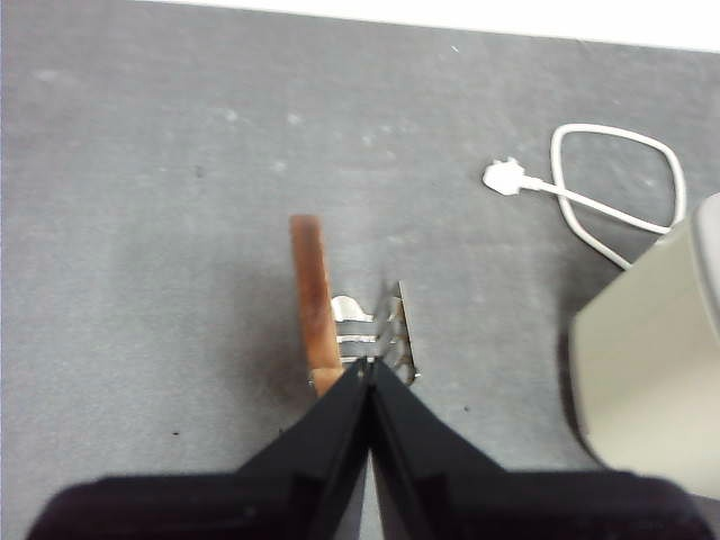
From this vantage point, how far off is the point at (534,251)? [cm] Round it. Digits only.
51
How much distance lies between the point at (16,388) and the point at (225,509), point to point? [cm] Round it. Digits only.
39
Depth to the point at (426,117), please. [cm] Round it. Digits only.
60
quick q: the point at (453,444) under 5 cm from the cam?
no
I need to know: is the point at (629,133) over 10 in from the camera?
yes
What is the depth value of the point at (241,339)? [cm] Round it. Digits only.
41
